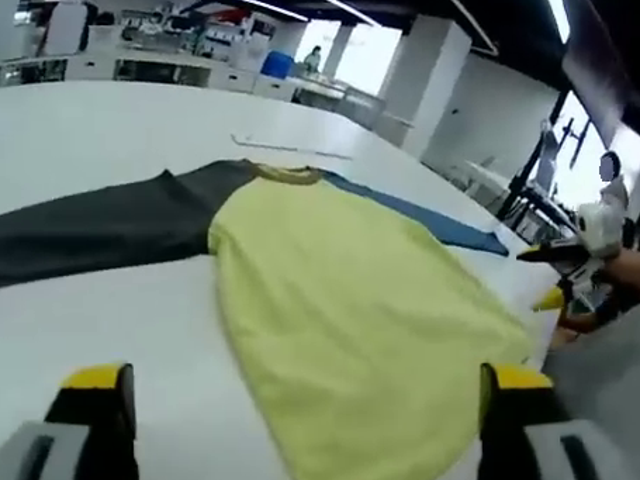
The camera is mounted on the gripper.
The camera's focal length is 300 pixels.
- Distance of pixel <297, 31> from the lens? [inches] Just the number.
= 239.7
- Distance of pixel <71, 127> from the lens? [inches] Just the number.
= 14.1
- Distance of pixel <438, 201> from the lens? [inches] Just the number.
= 26.4
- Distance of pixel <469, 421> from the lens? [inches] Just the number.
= 7.3
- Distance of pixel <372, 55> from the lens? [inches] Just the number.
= 211.6
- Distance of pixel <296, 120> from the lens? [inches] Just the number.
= 34.3
